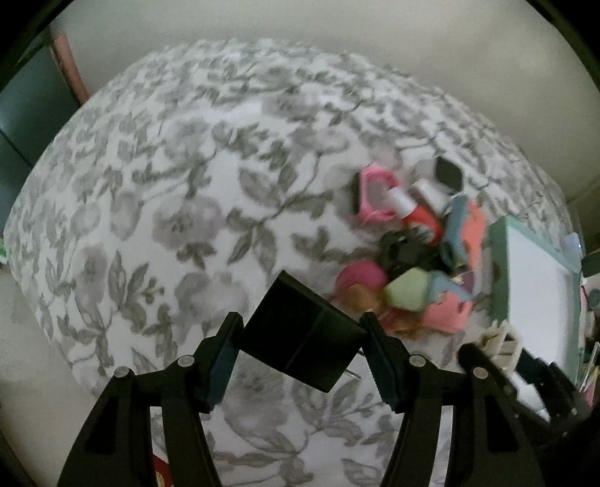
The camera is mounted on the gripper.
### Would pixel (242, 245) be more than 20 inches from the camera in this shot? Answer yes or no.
No.

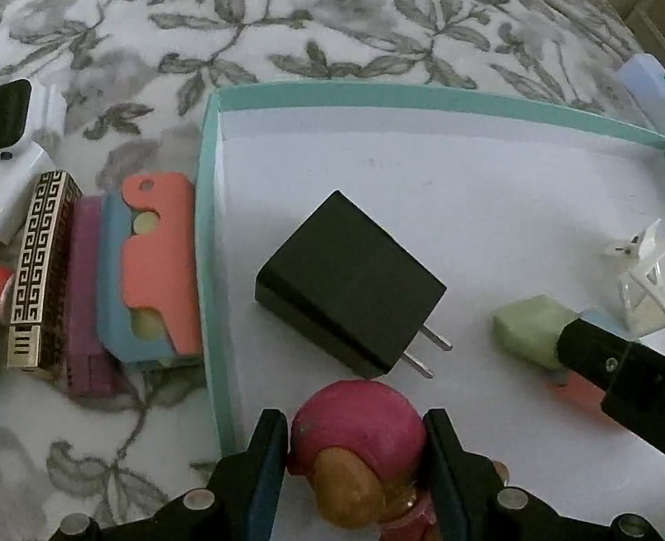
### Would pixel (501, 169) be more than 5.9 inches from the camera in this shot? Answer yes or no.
Yes.

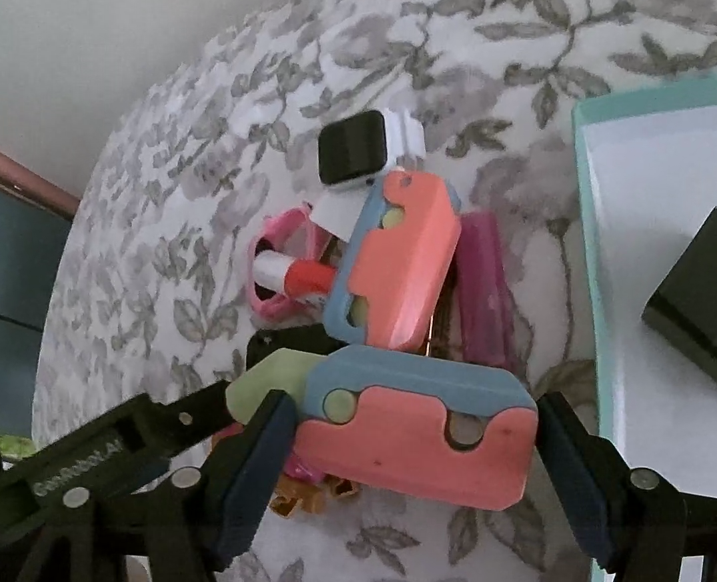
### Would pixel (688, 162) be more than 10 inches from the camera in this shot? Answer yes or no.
No.

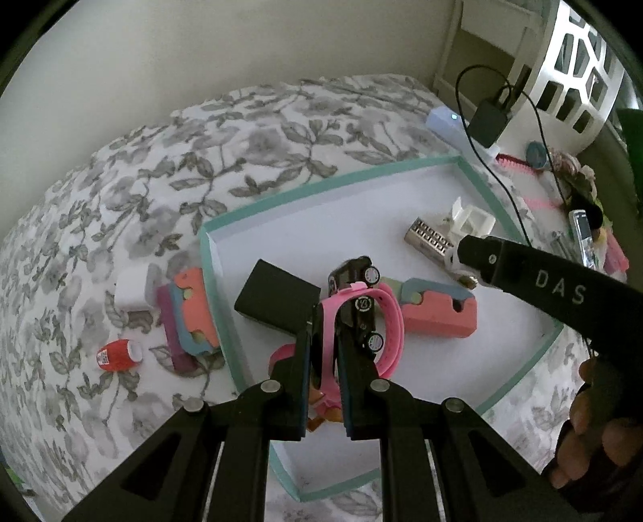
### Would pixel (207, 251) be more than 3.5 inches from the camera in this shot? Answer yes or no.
Yes.

